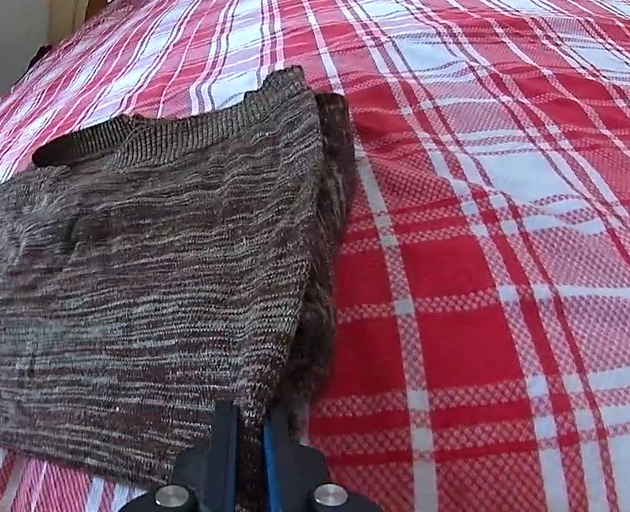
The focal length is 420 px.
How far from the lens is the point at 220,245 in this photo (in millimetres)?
191

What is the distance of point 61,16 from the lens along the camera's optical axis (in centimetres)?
131.5

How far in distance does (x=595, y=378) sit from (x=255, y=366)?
120mm

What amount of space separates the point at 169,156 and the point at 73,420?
0.588 ft

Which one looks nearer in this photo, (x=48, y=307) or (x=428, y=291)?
(x=428, y=291)

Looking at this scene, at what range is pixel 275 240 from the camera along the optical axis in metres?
0.179

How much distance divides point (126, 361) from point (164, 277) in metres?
0.045

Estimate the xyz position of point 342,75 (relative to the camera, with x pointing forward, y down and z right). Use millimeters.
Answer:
(304, -140, 26)

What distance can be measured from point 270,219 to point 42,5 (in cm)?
190.0

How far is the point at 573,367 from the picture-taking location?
12.2 cm

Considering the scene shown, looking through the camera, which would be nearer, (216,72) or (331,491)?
(331,491)

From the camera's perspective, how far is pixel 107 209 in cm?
23.1

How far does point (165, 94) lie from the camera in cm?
37.8

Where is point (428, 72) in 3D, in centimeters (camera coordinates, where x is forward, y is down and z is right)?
(28.2, -13.6, 8.8)

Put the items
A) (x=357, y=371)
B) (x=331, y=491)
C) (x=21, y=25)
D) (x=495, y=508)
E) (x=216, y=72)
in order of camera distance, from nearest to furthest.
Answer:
(x=331, y=491), (x=495, y=508), (x=357, y=371), (x=216, y=72), (x=21, y=25)

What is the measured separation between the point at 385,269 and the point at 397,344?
3.8cm

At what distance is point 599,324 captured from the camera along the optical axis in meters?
0.130

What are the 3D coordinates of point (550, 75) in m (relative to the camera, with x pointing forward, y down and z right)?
(0.252, -0.134, 0.177)

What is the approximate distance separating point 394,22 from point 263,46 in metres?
0.137

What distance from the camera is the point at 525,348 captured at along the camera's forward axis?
132 mm

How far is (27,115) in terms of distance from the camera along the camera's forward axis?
1.910 feet

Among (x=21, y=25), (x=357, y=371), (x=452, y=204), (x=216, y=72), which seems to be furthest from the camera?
(x=21, y=25)

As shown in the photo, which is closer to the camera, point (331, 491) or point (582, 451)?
point (331, 491)
